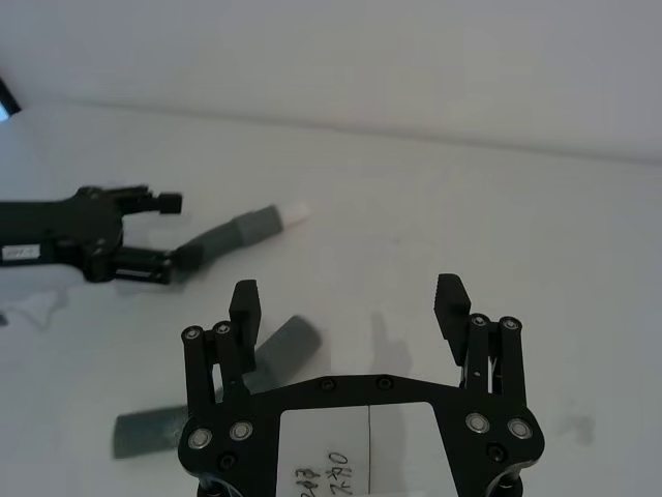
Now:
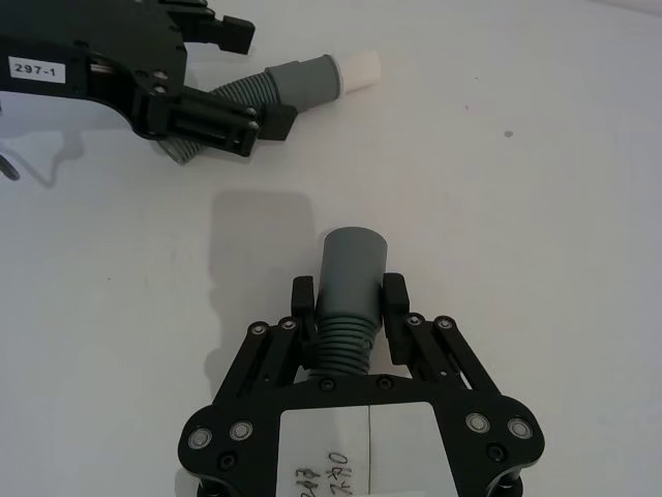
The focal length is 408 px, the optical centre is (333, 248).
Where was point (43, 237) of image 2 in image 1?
[36, 362]
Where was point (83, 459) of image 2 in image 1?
out of view
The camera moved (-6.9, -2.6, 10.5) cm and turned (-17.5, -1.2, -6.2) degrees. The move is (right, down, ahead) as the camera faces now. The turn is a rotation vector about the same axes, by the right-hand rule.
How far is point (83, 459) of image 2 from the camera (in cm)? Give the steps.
Match in image 1: out of view, so can't triangulate
Depth ≈ 15.4 cm
